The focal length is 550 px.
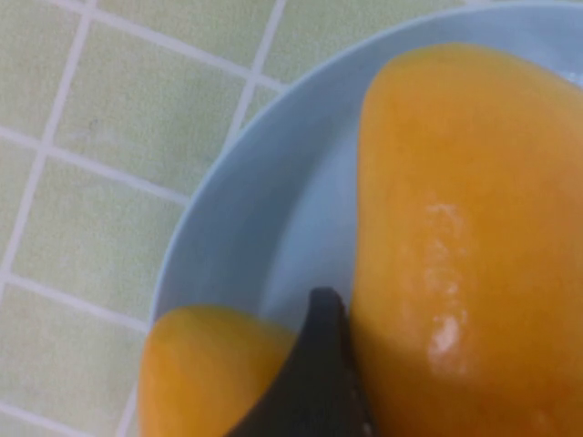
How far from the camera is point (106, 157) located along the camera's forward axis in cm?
16.5

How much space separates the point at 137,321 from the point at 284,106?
0.080m

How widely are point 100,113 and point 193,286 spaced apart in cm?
5.8

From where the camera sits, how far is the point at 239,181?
0.149m

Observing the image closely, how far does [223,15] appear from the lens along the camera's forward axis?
158 mm

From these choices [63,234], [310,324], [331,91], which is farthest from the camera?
[63,234]

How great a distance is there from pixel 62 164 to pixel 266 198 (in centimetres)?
6.3

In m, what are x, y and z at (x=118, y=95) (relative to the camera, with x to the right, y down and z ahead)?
(-0.050, -0.039, 0.162)

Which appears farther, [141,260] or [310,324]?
[141,260]

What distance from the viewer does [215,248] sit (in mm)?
153

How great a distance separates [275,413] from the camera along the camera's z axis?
69mm

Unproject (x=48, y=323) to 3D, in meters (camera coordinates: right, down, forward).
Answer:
(-0.074, 0.029, 0.172)

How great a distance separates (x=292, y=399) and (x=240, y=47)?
115 mm

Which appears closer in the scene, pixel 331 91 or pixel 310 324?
pixel 310 324

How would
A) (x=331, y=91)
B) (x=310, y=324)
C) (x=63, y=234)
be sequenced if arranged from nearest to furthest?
(x=310, y=324) < (x=331, y=91) < (x=63, y=234)

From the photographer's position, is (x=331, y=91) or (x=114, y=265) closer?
(x=331, y=91)

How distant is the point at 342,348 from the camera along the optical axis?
9.1cm

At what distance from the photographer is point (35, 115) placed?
16.3 centimetres

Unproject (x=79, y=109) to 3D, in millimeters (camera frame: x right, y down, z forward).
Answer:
(-61, -35, 163)

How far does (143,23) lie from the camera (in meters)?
0.159

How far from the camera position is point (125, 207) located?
16.7cm

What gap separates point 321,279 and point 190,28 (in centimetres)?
8.1

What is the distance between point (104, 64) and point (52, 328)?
0.082m
